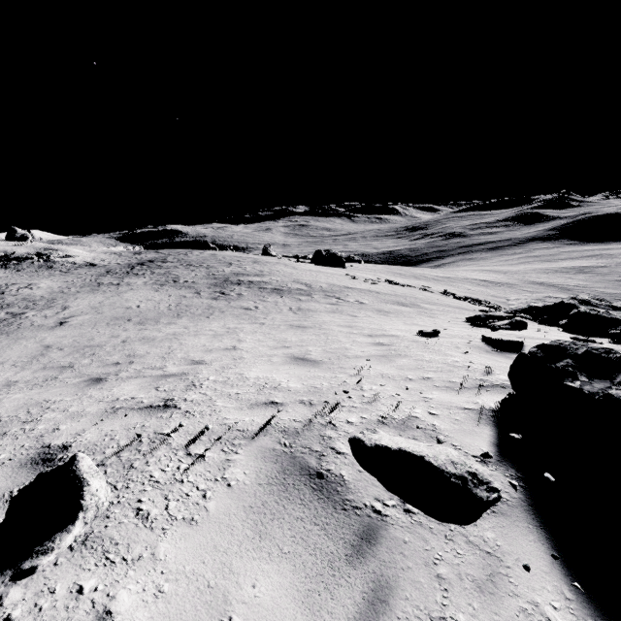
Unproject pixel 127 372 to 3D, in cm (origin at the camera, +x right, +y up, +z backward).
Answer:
(-402, -135, -682)

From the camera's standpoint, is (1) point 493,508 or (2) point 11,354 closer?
(1) point 493,508

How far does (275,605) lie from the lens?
141 cm

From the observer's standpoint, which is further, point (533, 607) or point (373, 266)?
point (373, 266)

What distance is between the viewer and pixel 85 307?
1766 cm

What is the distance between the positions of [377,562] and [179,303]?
17.7m

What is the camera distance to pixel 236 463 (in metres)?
2.39

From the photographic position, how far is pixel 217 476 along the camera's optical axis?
224 centimetres

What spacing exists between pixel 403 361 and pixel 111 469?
4464mm

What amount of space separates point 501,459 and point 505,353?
16.5ft

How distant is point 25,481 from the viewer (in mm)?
2359

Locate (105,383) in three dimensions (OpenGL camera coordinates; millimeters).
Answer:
(-3733, -1333, -5648)

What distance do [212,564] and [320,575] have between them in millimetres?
551

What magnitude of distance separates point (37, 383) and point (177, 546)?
23.1ft

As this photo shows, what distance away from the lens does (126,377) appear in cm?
605

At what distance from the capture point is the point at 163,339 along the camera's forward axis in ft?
31.8

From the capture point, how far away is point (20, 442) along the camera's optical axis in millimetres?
3154

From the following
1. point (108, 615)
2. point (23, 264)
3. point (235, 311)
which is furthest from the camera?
point (23, 264)

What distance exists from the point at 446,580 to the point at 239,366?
16.2 feet

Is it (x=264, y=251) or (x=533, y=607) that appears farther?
(x=264, y=251)

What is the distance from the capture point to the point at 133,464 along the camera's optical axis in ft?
7.74

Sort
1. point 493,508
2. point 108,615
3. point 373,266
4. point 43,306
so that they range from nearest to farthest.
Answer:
point 108,615
point 493,508
point 43,306
point 373,266

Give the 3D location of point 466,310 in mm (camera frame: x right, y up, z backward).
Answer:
(9036, 28, -18016)
